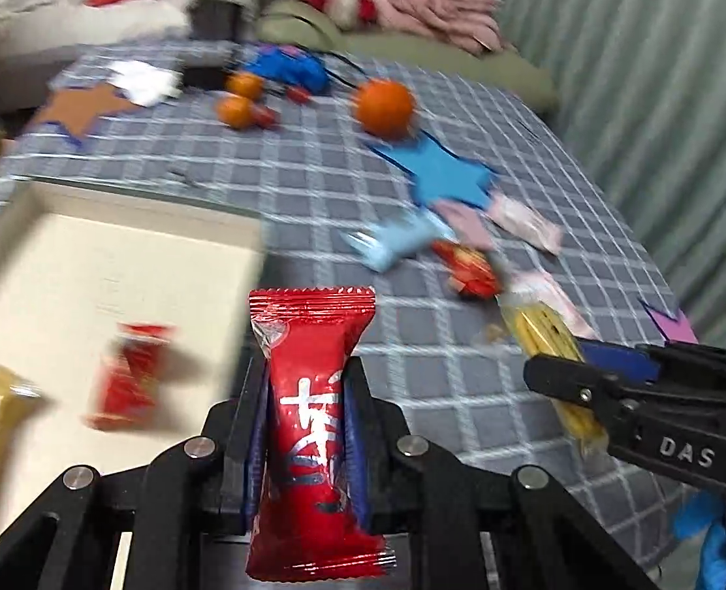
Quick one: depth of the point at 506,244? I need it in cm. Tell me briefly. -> Along the camera's viewing axis, the point at 506,244 is 36.4 centimeters out.
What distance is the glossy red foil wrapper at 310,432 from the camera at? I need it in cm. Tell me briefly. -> The glossy red foil wrapper at 310,432 sits 9.8 centimeters from the camera.
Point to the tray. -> 157,210
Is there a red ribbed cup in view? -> No
